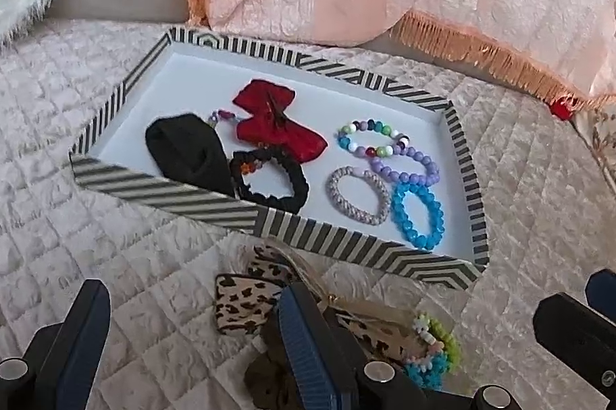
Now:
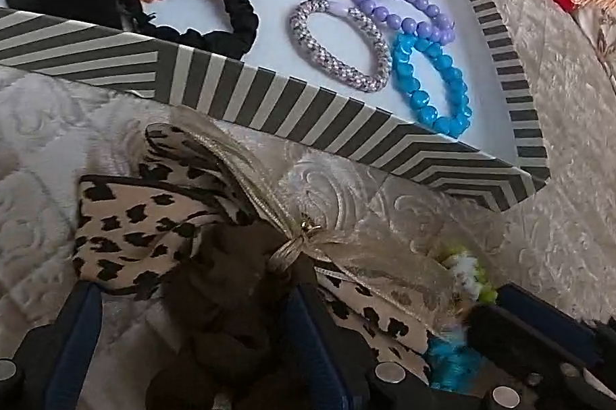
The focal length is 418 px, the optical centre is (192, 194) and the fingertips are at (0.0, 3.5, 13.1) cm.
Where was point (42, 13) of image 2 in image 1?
[192, 186]
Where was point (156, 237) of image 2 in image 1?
[256, 305]
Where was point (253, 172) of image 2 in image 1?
[307, 271]
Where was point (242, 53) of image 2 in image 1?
[299, 208]
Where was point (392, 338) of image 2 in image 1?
[380, 353]
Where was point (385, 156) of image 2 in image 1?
[379, 261]
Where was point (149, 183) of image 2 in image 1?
[253, 277]
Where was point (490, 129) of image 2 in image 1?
[459, 238]
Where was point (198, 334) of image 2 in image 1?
[278, 345]
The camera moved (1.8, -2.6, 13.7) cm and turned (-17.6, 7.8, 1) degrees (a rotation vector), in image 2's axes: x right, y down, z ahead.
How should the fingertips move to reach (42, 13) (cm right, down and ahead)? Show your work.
Same point in image 1: (192, 186)
Lens distortion: too large to triangulate
Estimated depth ≈ 12.8 cm
Right of the camera ≈ -5.2 cm
Down from the camera ≈ -6.3 cm
From the fingertips = (right, down, depth) - fingertips = (-5.2, -6.3, 12.8) - (0.0, 3.5, 13.1) = (-5.2, -9.8, -0.3) cm
Between the fingers? no
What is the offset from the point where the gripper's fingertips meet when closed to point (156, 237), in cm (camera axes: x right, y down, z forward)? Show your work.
Same point in image 1: (256, 305)
Lens distortion: too large to triangulate
Estimated depth ≈ 13.1 cm
Right of the camera = (x - centre x) * depth / focal length = (156 - 192) * 13.1 / 418 = -1.1 cm
Down from the camera = (y - centre y) * depth / focal length = (237 - 194) * 13.1 / 418 = 1.3 cm
From the fingertips = (right, down, depth) - fingertips = (-1.1, 1.3, 13.1) - (0.0, 3.5, 13.1) = (-1.1, -2.2, 0.0) cm
Between the fingers? no
